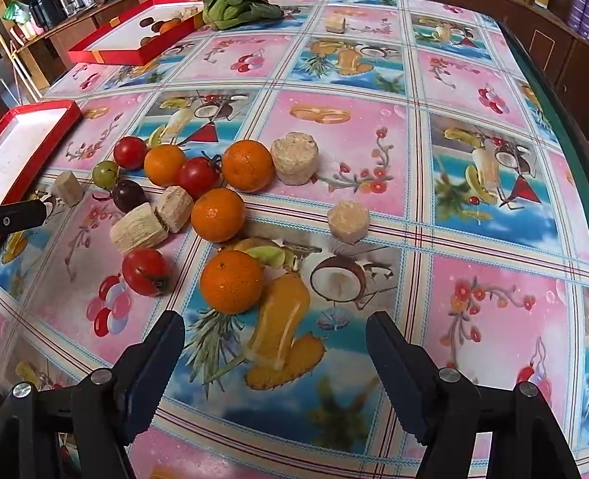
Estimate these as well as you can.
- How far do you reckon the surface at (353, 105) is from the surface at (455, 206)? I need it in meters.
= 0.131
- How far do you reckon the surface at (89, 9) is from the surface at (201, 438)? I need it in meters.
= 1.820
- How far do you reckon the surface at (126, 344) is from the surface at (499, 147)? I need it in meters.
= 0.341
